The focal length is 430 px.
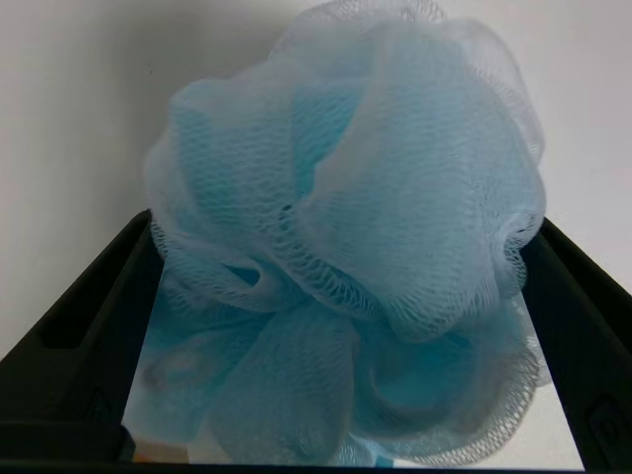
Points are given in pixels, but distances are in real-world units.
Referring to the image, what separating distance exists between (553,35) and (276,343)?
19.1cm

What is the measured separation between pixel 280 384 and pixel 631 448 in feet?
0.212

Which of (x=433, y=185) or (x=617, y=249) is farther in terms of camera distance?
(x=617, y=249)

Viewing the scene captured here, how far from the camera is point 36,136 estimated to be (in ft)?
0.591

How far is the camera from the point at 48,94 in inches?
7.09

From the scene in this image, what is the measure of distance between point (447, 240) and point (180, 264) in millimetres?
61

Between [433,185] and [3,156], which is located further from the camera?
[3,156]

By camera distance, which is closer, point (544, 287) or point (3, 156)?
point (544, 287)

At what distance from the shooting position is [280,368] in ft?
0.311

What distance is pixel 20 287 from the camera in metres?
0.182

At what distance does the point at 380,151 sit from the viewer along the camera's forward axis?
8.3 cm

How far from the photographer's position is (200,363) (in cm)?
10.4

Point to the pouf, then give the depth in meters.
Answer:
[347,263], 0.090 meters

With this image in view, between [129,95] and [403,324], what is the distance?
6.18 inches

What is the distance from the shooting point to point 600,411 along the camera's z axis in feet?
0.269

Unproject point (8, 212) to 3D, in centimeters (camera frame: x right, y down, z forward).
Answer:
(-13.4, -1.1, 18.0)

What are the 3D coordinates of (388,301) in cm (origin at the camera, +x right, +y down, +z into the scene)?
(1.5, 1.4, 9.0)

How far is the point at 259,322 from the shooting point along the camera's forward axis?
0.105m
